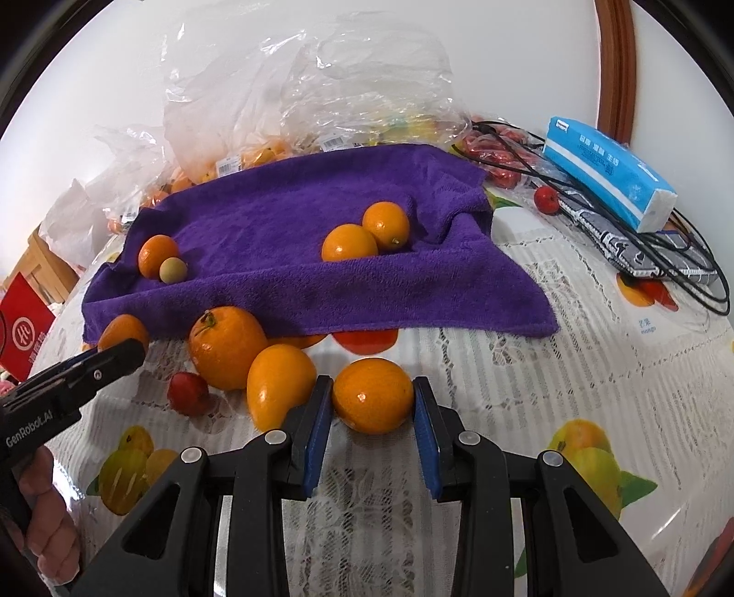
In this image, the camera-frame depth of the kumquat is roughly 10 cm.
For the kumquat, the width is 3 cm.
